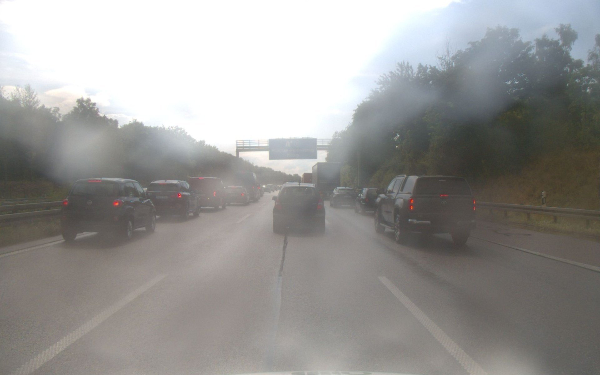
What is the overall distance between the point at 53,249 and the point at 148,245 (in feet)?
7.29

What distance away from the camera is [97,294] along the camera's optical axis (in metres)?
7.08

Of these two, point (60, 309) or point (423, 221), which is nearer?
point (60, 309)

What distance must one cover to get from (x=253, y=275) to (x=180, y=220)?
547 inches

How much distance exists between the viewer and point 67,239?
13165 millimetres

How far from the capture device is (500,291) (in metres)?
7.44

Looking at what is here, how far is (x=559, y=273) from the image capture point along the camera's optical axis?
8955 millimetres

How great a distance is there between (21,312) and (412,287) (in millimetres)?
5262

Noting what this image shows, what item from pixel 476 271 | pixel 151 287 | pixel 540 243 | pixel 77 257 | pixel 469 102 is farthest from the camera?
pixel 469 102

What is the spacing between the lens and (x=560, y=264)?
9.99 meters

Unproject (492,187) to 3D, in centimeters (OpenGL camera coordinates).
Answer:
(1310, -23, -3512)

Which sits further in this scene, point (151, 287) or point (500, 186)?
point (500, 186)

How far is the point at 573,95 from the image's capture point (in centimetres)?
4108

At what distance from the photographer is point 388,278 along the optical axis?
27.6 ft

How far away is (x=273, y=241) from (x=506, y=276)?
6774 mm

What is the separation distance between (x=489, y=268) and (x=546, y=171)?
84.4ft

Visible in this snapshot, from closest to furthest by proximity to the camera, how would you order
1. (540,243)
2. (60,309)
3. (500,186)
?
(60,309)
(540,243)
(500,186)

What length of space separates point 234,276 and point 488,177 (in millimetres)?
31344

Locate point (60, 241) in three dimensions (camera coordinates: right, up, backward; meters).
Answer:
(-6.42, -1.43, -13.22)

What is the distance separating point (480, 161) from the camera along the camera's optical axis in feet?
132

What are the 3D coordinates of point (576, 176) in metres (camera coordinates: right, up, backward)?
(15.55, 0.44, -28.94)

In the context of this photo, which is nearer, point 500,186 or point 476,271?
point 476,271

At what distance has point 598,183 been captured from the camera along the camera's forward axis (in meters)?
27.1
